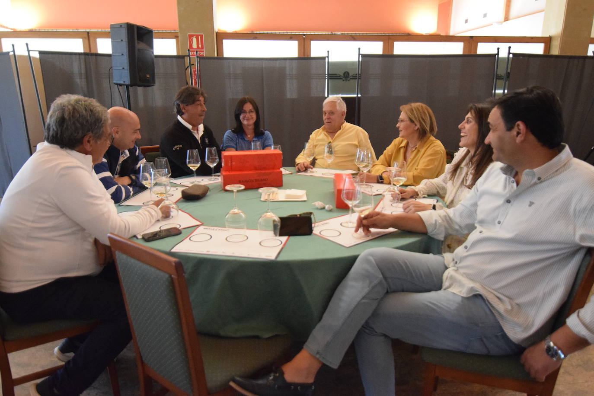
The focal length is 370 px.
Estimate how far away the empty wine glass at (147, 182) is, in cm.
220.3
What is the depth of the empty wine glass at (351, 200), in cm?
166.4
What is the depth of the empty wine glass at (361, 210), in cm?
166.8
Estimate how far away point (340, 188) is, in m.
2.053
